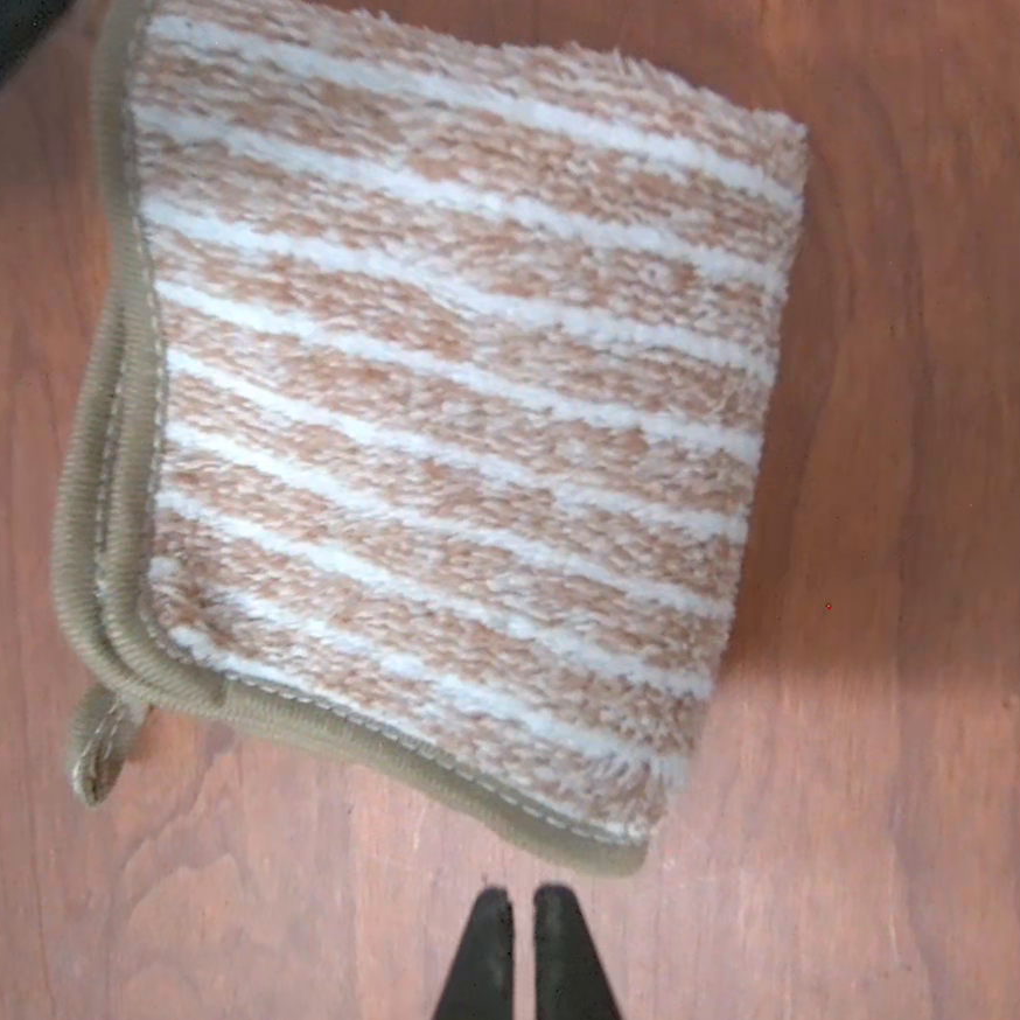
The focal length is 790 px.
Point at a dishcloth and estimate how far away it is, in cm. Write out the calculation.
Location: (411, 472)
Endpoints: (84, 382), (756, 474)
Apparent size = sqrt((756 - 84)^2 + (474 - 382)^2) = 678 px
True size: about 14.3 cm
Distance = focal length * true size / apparent size = 790 * 14.3 / 678 = 16.7 cm
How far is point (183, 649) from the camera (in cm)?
17.0
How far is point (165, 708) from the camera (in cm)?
18.3
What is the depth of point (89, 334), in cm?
18.1
